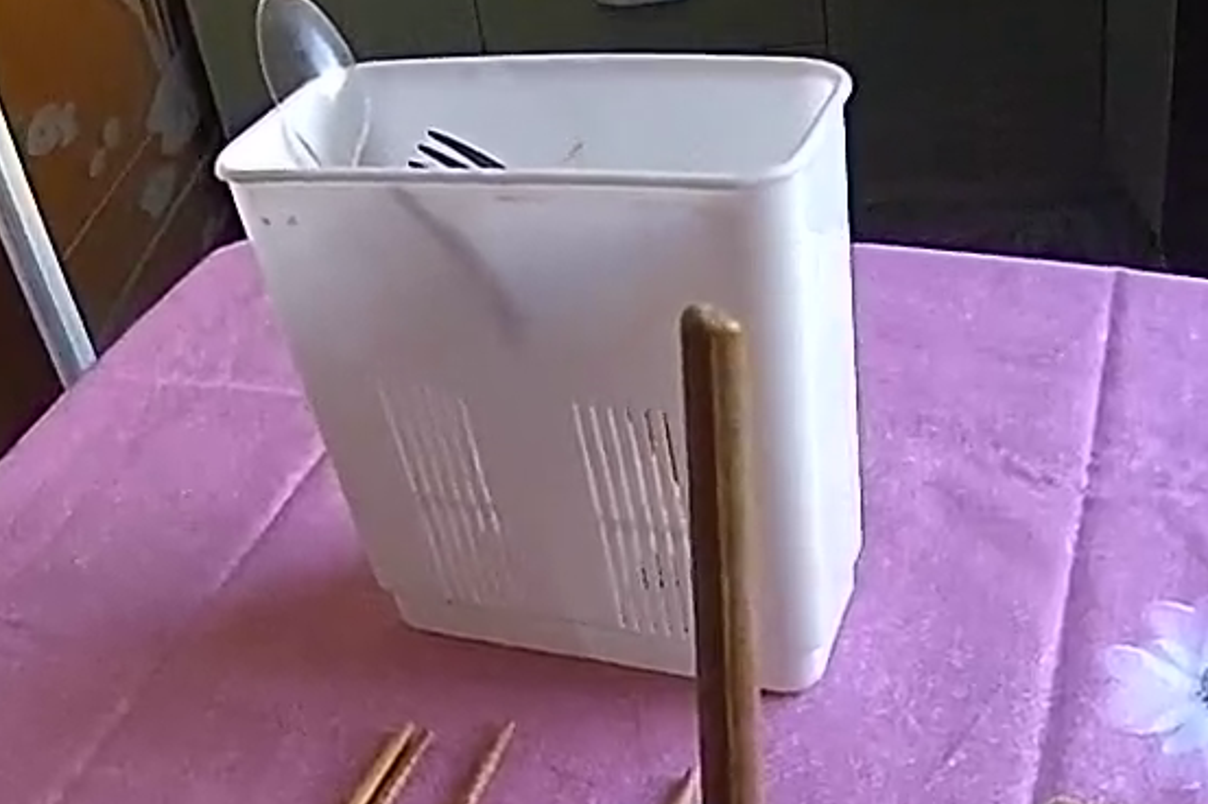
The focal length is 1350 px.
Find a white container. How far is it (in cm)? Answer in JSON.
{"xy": [475, 320], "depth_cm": 29.8}
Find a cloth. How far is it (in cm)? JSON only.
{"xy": [1154, 693], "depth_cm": 34.6}
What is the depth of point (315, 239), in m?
0.294
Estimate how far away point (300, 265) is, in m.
0.302
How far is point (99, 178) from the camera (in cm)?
144.1
